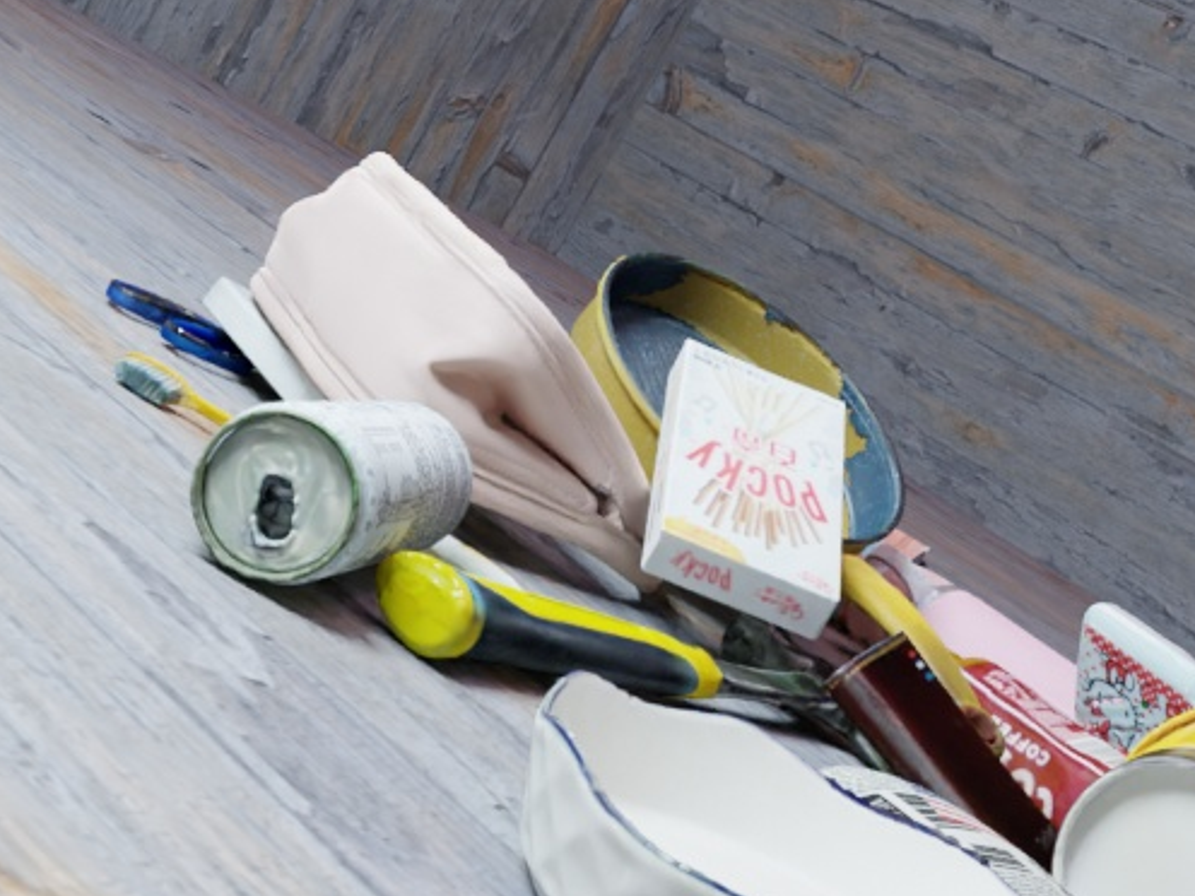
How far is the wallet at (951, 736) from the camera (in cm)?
88.5
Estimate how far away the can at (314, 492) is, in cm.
75.4
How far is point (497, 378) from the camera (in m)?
0.976
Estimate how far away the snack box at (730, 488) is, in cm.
99.7
